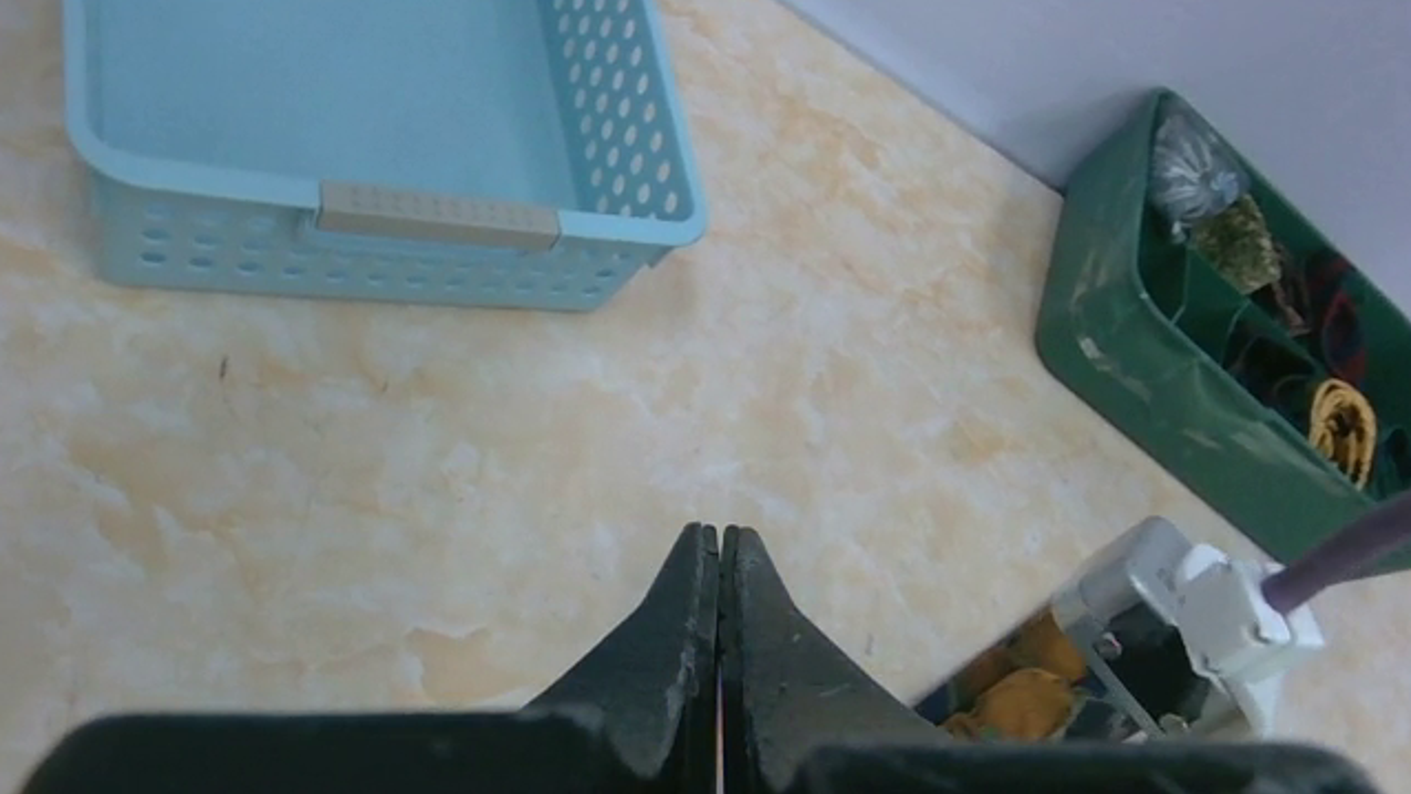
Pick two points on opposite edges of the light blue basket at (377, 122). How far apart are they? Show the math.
Actual size ≈ 21.1 cm
Edges: (67, 102), (677, 102)
Size in the image = 677 - 67 = 610 px
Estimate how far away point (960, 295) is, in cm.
58.0
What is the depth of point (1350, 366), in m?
0.659
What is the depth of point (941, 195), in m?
0.613
